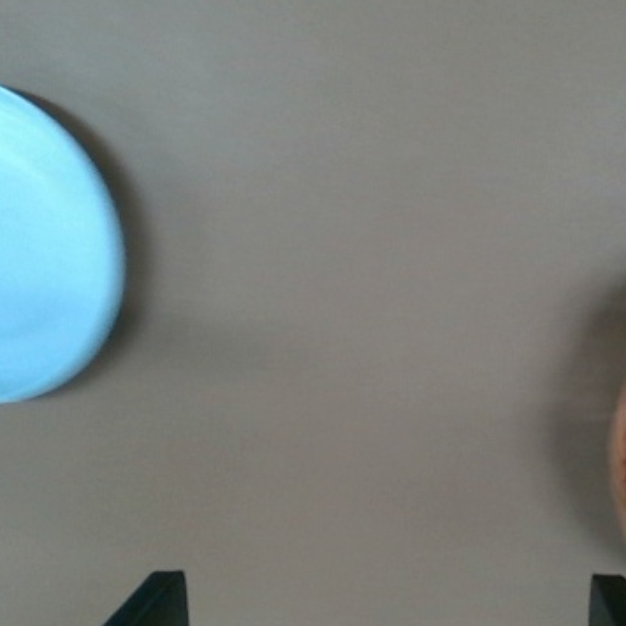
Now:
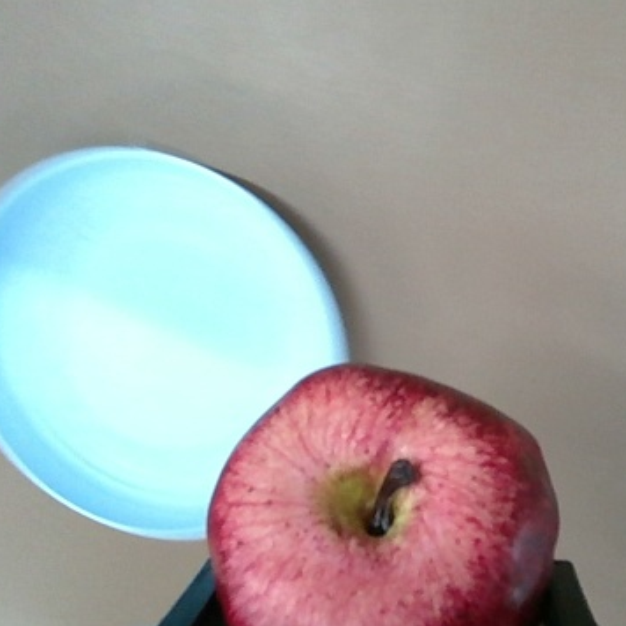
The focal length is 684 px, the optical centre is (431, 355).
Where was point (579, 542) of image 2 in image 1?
[351, 326]
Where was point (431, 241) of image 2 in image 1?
[153, 97]
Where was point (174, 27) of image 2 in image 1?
out of view
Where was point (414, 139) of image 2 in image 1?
[114, 17]
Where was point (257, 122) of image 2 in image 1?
out of view
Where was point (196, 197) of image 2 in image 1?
out of view
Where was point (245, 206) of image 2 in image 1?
out of view
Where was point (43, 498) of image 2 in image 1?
out of view
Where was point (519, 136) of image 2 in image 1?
out of view
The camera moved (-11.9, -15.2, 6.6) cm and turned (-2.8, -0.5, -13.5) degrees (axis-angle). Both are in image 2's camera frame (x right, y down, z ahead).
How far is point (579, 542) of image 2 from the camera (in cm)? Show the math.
Match in image 1: (351, 326)
Lens distortion: small
With the camera's turn undone = (351, 326) rotated by (2.8, 0.5, 13.5) degrees = (370, 276)
Disparity in y = 276 - 542 = -266 px
Pixels from centre = 276 - 355 = -79 px
Depth = (focal length × move down - pixels from centre × move ahead) / disparity = (684 × (-15.2) - (-79) × 6.6) / (-266) = (-10396.8 - (-521.4)) / (-266) = -9875.4 / (-266) = 37.1 cm
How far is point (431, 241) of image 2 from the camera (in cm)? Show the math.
Match in image 1: (153, 97)
Lens distortion: small
With the camera's turn undone = (153, 97) rotated by (2.8, 0.5, 13.5) degrees = (227, 0)
Disparity in y = 0 - 241 = -241 px
Pixels from centre = 0 - 355 = -355 px
Depth = (focal length × move down - pixels from centre × move ahead) / disparity = (684 × (-15.2) - (-355) × 6.6) / (-241) = (-10396.8 - (-2343)) / (-241) = -8053.8 / (-241) = 33.4 cm
